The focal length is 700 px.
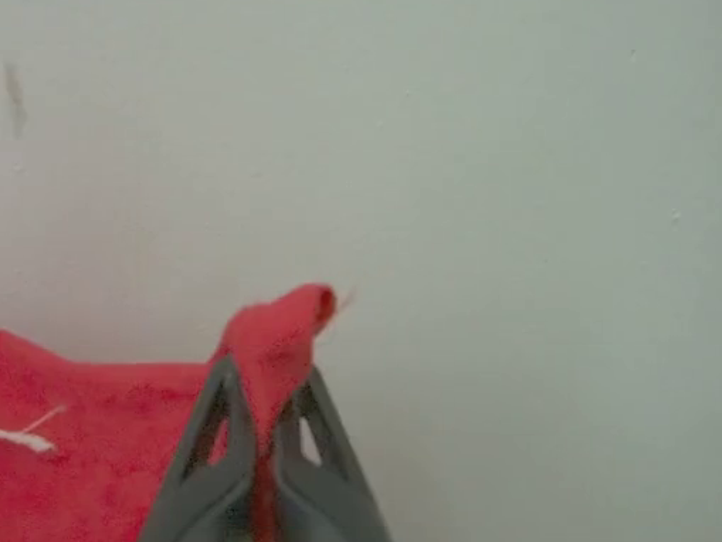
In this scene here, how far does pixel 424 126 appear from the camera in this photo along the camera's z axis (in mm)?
147

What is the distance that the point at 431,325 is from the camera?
174mm

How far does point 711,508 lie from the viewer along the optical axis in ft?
0.666

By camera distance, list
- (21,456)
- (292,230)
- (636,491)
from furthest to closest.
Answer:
1. (636,491)
2. (292,230)
3. (21,456)

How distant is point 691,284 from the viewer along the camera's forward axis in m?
0.165

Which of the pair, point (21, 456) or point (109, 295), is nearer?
point (21, 456)

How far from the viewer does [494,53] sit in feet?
0.457

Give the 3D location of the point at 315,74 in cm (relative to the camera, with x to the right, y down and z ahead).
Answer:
(-1.0, -4.0, 14.2)

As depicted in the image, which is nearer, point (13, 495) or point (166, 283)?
point (13, 495)

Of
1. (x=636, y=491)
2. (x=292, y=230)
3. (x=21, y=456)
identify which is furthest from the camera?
(x=636, y=491)

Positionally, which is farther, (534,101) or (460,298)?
(460,298)

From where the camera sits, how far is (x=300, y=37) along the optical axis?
138 millimetres

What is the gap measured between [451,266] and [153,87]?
77 mm

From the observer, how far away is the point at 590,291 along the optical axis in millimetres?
167

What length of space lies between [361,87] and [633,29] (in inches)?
2.01

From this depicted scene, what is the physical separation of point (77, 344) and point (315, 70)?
0.099 m

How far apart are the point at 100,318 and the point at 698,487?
16.7 cm

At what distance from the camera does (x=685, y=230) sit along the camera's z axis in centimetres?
15.8

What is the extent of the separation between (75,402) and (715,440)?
158 millimetres

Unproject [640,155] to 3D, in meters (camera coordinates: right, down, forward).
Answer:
(0.056, -0.023, 0.149)

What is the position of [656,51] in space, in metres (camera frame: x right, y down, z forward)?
(0.054, -0.041, 0.138)

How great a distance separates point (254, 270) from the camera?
16.7cm
